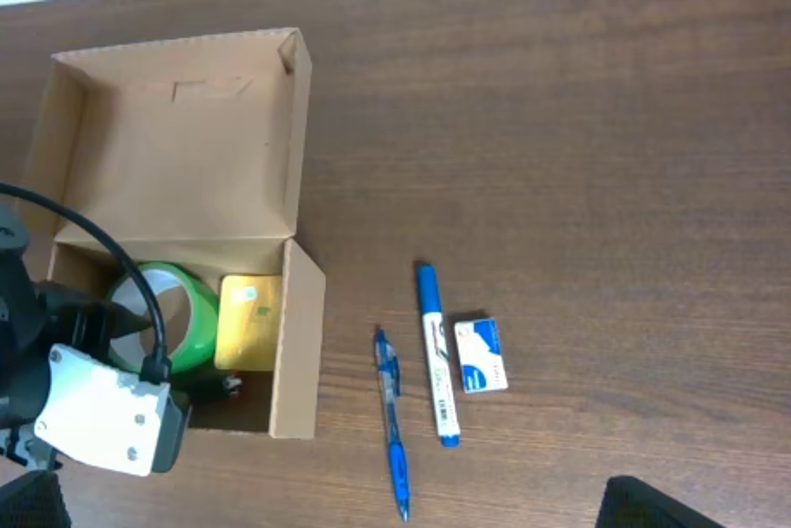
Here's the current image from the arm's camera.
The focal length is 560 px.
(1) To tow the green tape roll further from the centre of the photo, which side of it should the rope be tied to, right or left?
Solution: left
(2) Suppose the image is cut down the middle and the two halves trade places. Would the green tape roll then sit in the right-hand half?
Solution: yes
